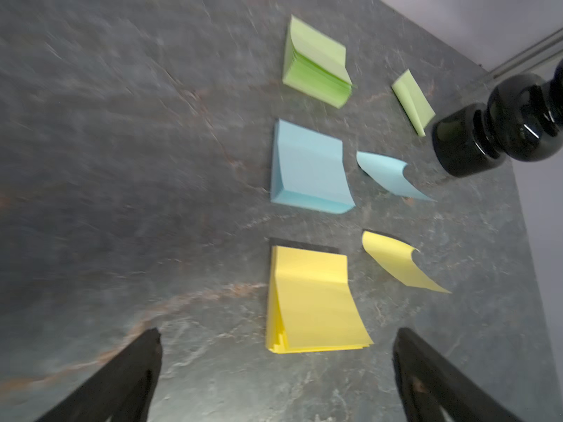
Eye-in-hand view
Q: How much reach is still needed along the approach axis to get level with the pale blue page located at (383, 167)? I need it in m.
A: 0.215 m
Q: Where's the pale blue page located at (383, 167) relative to the claw, left or right?
A: right
